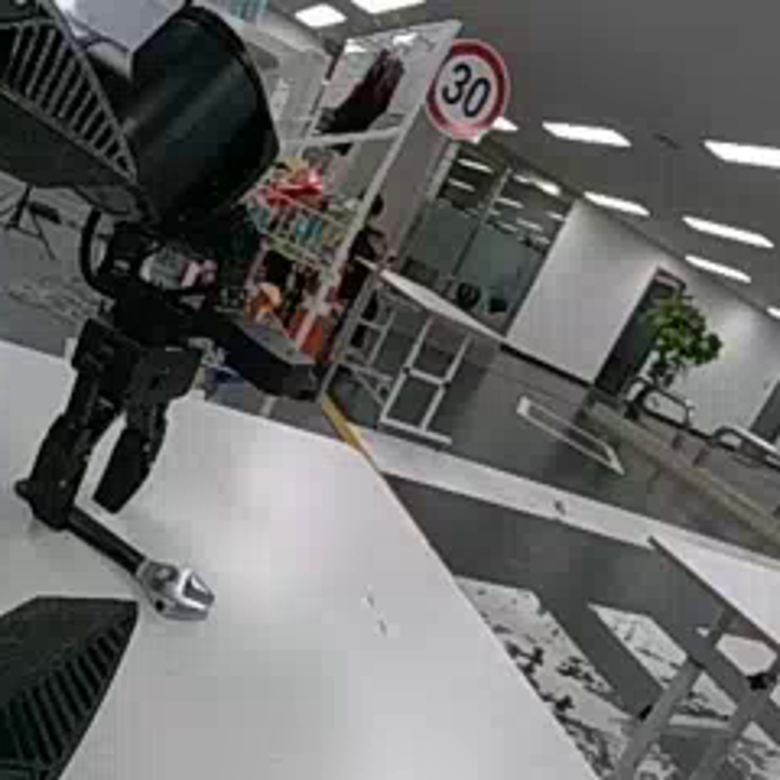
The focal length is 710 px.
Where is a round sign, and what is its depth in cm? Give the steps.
Pixel: (469, 92)
Endpoints: (450, 134), (492, 50)
Size in pixels = √((492 − 450)² + (134 − 50)²) = 94 px
Physical size ≈ 42.7 cm
Depth = focal length × physical size ÷ size in pixels = 710 × 42.7 ÷ 94 = 322.5 cm
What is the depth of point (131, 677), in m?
0.433
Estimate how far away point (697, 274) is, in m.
6.377
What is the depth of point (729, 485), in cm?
660.7
